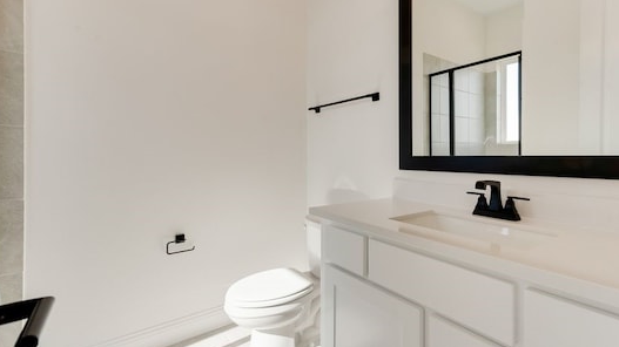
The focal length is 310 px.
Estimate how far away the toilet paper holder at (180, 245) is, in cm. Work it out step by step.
Opposite edges: (165, 247), (195, 247)
True size: about 17.0 cm
Apparent size = 195 - 165 = 30 px
Depth = focal length * true size / apparent size = 310 * 17.0 / 30 = 175.7 cm
